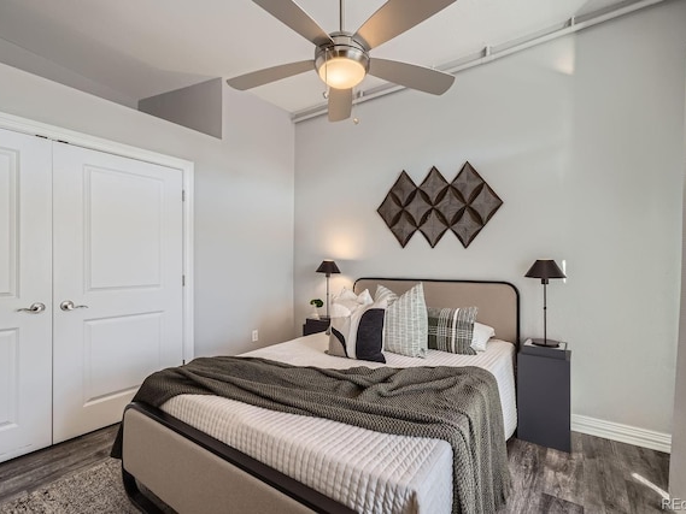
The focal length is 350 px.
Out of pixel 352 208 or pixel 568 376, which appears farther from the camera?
pixel 352 208

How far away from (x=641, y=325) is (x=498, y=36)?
2.34m

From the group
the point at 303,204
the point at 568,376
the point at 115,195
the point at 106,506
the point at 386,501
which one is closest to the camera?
the point at 386,501

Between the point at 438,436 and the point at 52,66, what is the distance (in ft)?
14.3

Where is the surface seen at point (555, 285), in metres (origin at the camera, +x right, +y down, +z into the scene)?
(1.61, 0.22, 2.57)

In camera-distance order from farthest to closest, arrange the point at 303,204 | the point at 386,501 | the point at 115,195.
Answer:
1. the point at 303,204
2. the point at 115,195
3. the point at 386,501

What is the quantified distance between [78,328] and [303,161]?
2.70 m

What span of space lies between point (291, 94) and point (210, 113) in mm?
848

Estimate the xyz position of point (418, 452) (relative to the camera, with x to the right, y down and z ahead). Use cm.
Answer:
(26, 67, 118)

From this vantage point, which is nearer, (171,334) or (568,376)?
(568,376)

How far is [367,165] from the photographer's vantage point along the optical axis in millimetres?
3603

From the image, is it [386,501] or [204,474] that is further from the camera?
[204,474]

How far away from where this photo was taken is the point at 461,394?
1582 millimetres

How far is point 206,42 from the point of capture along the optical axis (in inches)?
111

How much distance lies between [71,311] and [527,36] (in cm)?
392

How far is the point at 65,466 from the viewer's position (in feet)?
7.14

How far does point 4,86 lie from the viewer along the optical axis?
7.25ft

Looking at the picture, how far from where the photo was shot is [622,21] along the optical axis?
7.63 feet

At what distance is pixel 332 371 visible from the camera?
1902mm

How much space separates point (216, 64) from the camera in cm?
314

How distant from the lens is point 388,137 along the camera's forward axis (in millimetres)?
3441

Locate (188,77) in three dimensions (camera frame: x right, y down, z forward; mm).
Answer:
(-1504, -1757, 3430)

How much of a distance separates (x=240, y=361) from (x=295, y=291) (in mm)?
2123
